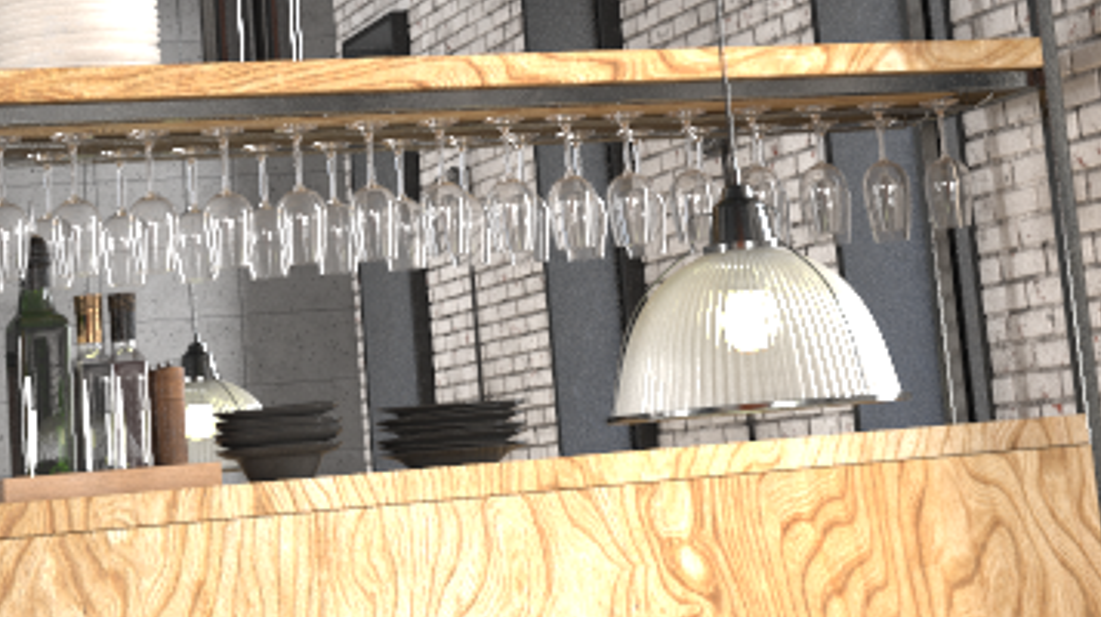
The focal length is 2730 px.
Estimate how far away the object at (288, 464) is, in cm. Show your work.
Edge pixels: (224, 455), (338, 447)
Actual size ≈ 22.5 cm
Size in pixels = sqrt((338 - 224)^2 + (455 - 447)^2) = 114 px
Depth = focal length * actual size / size in pixels = 2730 * 22.5 / 114 = 538.8 cm
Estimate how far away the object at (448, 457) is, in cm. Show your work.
Edge pixels: (385, 458), (515, 453)
Actual size ≈ 26.2 cm
Size in pixels = sqrt((515 - 385)^2 + (458 - 453)^2) = 130 px
Depth = focal length * actual size / size in pixels = 2730 * 26.2 / 130 = 550.2 cm
